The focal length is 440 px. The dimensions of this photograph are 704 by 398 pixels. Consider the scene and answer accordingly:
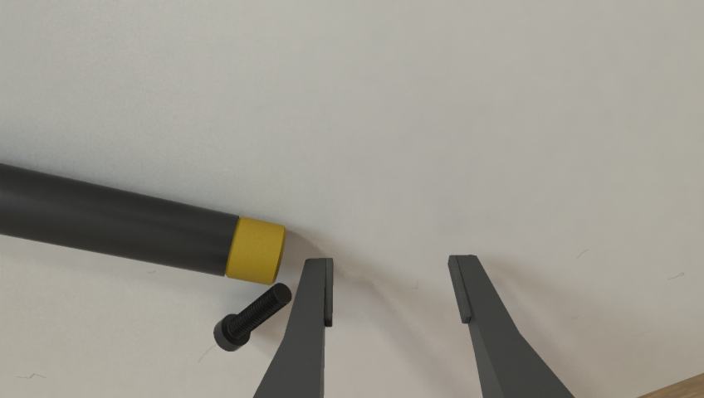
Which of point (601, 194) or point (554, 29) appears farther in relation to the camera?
point (601, 194)

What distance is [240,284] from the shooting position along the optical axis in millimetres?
154

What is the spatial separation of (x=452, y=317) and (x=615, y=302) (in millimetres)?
61

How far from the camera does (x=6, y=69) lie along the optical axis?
4.10 inches

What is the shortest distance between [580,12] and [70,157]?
0.439 ft

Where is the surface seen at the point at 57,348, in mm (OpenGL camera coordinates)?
(-118, -60, -175)

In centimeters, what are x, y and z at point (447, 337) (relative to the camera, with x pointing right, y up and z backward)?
(3.8, -5.5, -17.6)

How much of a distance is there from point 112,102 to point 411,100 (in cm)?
7.5

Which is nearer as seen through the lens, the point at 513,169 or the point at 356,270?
the point at 513,169

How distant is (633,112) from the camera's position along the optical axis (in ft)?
0.377

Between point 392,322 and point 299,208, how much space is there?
66mm

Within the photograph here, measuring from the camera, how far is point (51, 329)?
167 mm

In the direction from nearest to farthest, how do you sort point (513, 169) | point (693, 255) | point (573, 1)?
1. point (573, 1)
2. point (513, 169)
3. point (693, 255)

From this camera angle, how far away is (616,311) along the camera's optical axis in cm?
16.7

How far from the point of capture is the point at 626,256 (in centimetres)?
14.9

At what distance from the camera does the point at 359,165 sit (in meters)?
0.123

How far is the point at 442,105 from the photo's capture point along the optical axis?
112 mm
